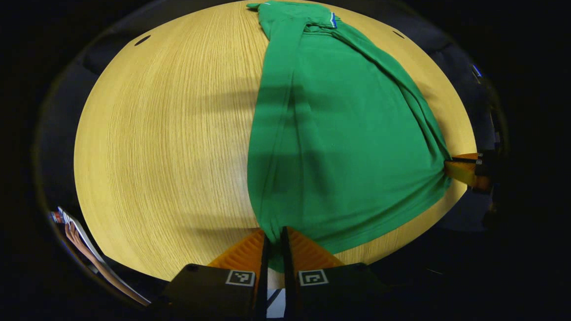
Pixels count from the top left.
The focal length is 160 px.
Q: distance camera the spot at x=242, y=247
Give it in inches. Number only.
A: 3.9
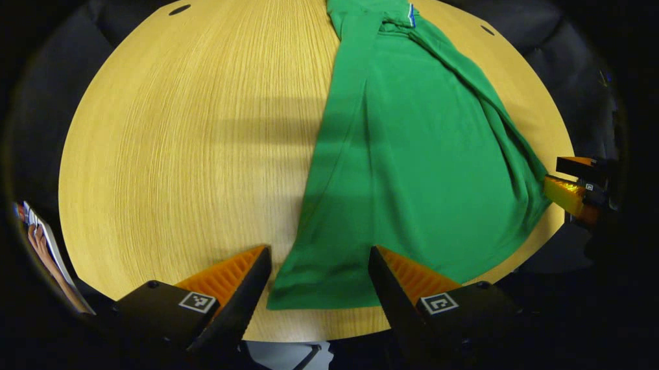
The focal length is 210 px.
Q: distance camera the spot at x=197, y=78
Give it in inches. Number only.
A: 7.0
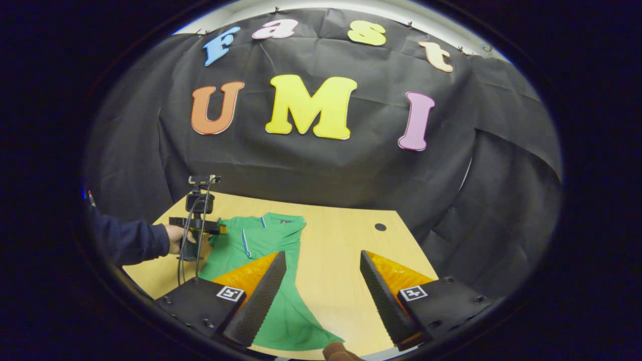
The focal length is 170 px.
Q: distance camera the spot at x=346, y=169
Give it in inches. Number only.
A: 27.0
